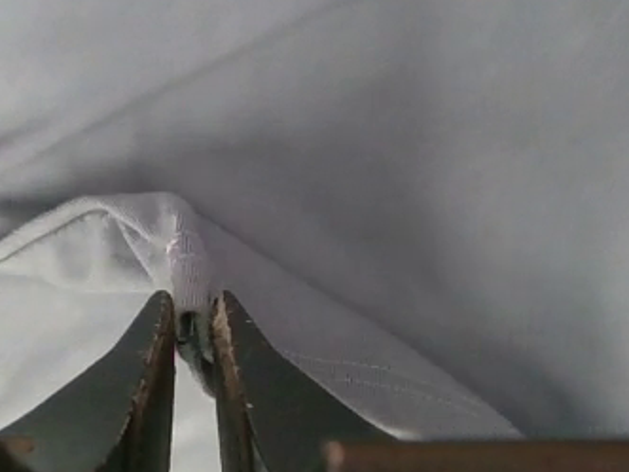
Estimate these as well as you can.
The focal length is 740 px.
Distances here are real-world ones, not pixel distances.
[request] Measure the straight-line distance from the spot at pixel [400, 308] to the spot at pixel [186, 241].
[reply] 5.8cm
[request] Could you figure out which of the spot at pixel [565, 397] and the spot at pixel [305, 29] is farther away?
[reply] the spot at pixel [565, 397]
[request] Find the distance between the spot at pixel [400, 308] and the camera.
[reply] 19.1cm
